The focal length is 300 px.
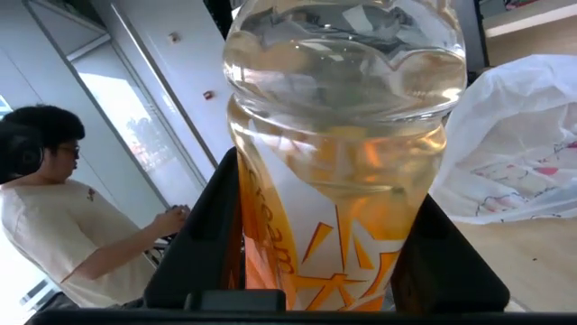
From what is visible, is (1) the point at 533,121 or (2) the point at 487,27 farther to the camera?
(2) the point at 487,27

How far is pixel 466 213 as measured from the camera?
1.462ft

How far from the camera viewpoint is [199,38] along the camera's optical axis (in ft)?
9.965

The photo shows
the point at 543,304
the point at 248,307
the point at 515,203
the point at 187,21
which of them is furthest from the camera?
the point at 187,21

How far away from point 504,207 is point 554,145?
6.69 inches

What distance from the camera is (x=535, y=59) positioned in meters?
0.488

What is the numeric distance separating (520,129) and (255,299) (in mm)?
673

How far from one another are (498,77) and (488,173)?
18.6 cm

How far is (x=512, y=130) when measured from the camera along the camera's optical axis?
1.858 feet

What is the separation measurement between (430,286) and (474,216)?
0.434 metres

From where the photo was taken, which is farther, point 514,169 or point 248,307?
point 514,169

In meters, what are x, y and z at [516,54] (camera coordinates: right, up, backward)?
(0.581, 0.278, -0.755)

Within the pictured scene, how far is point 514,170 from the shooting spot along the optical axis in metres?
0.488

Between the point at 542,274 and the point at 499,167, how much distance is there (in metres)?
0.247

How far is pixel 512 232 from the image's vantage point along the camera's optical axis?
0.381 m

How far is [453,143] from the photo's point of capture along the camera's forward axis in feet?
1.829

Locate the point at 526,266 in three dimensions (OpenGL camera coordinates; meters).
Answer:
(0.268, -0.117, -0.334)

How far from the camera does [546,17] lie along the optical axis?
0.552 m

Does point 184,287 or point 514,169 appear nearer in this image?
point 184,287

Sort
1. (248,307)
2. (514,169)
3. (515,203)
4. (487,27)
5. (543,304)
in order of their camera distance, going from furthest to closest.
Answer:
(487,27) → (514,169) → (515,203) → (543,304) → (248,307)

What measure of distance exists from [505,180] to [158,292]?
0.563m

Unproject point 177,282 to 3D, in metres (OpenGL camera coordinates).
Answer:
(-0.025, -0.027, -0.066)

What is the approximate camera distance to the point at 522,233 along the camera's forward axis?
374 millimetres
